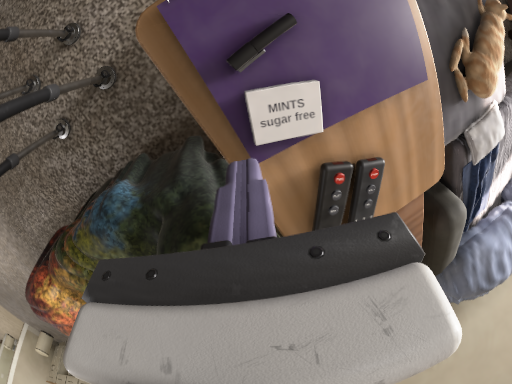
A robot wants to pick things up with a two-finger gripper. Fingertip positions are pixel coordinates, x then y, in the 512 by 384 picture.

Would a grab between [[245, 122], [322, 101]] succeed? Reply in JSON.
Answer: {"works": true}

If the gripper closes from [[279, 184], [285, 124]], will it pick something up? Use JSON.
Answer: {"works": false, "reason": "finger_hits_object"}

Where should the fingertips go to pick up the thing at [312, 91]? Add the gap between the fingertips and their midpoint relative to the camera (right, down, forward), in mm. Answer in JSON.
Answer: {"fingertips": [[279, 74], [289, 144]], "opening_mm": 83, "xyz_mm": [32, -89, 236]}

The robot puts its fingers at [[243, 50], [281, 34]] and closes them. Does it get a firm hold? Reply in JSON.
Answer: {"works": false, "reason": "too_narrow"}

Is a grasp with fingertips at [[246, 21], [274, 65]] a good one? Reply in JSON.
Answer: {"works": true}

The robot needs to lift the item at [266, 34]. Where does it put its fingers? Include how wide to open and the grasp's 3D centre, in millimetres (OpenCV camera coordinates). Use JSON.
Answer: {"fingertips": [[249, 27], [275, 57]], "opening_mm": 42, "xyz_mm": [7, -149, 191]}

